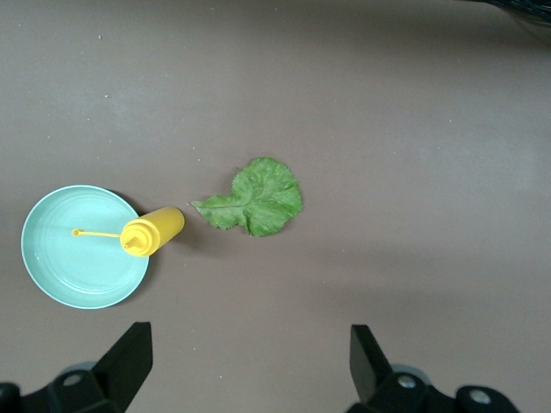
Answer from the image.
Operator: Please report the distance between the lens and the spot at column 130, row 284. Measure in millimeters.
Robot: About 545 mm.
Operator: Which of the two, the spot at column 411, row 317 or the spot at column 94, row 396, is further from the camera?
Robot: The spot at column 411, row 317.
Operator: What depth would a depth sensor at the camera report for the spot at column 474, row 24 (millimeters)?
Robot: About 531 mm.
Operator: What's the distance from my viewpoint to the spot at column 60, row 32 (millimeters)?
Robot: About 518 mm.
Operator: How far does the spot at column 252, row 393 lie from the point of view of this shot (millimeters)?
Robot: About 586 mm.
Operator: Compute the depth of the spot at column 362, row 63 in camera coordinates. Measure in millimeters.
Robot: About 533 mm.
